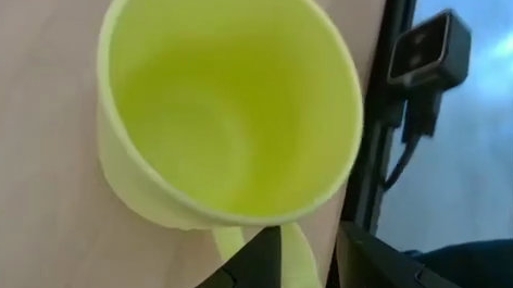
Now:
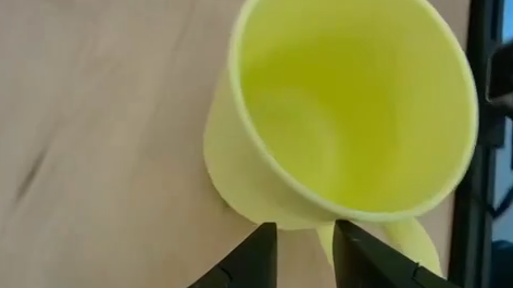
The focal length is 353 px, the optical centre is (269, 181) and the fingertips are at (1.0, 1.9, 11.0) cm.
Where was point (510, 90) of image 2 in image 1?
[406, 71]
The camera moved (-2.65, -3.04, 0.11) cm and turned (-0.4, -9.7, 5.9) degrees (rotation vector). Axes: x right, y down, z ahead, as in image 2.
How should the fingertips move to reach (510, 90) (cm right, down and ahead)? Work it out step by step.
Match in image 1: (406, 71)
Lens distortion: small
With the camera's turn undone = (406, 71) rotated by (0.4, 9.7, -5.9) degrees = (467, 41)
Parallax in y = 41 - 90 = -49 px
Pixels from centre = 41 - 181 = -140 px
Depth = (focal length × move down - pixels from centre × move ahead) / parallax = (353 × (-3.04) - (-140) × 0.11) / (-49) = (-1073.12 - (-15.4)) / (-49) = -1057.72 / (-49) = 21.6 cm
Right of the camera ≈ 14.9 cm
Down from the camera ≈ -5.6 cm
Offset = (right, down, depth) - fingertips = (14.9, -5.6, 21.6) - (1.0, 1.9, 11.0) = (13.9, -7.5, 10.6) cm
Is that point where the fingertips would close? no
